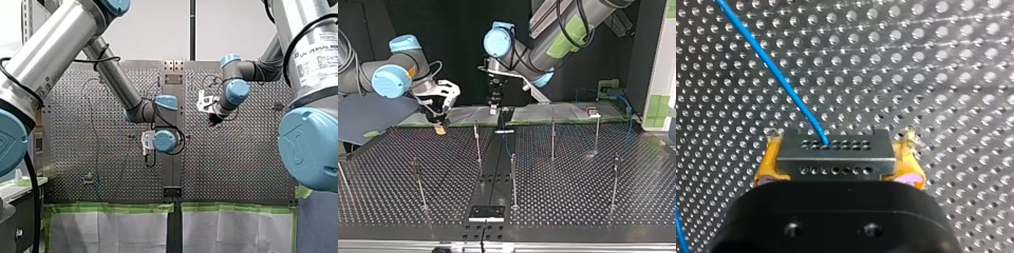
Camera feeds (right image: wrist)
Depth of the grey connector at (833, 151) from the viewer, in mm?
~117 mm
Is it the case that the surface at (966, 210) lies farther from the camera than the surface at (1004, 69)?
Yep
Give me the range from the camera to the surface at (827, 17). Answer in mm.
~303 mm
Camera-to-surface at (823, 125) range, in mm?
~350 mm
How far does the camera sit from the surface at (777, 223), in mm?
~73 mm
